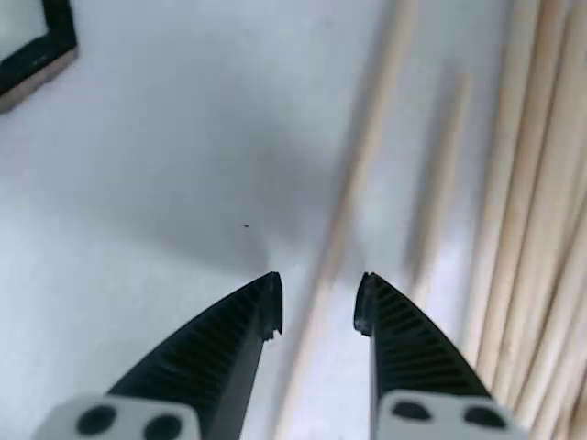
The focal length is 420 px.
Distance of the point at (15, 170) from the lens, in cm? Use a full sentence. From where the picture was taken, the point at (15, 170) is about 12.9cm away.
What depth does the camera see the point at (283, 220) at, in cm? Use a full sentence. Seen from the camera, the point at (283, 220) lies at a depth of 14.0cm.
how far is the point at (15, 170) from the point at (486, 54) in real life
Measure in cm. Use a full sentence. Between the point at (486, 54) and the point at (15, 170), the distance is 14.7cm.
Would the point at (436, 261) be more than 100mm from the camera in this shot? yes
